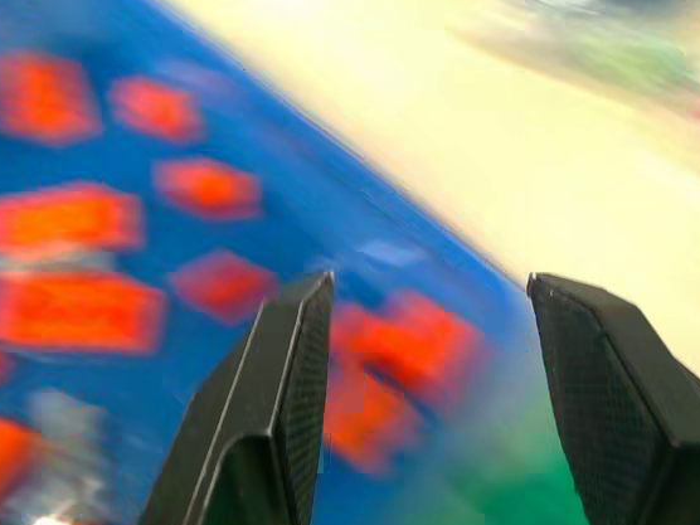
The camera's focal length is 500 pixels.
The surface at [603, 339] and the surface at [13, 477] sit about 0.202 metres from each other.
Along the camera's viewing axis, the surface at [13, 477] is 0.179 metres out.
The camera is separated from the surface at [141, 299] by 0.215 metres.
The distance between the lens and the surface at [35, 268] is 0.217 metres.
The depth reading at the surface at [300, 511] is 0.067 metres.
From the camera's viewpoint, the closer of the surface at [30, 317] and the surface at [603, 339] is the surface at [603, 339].
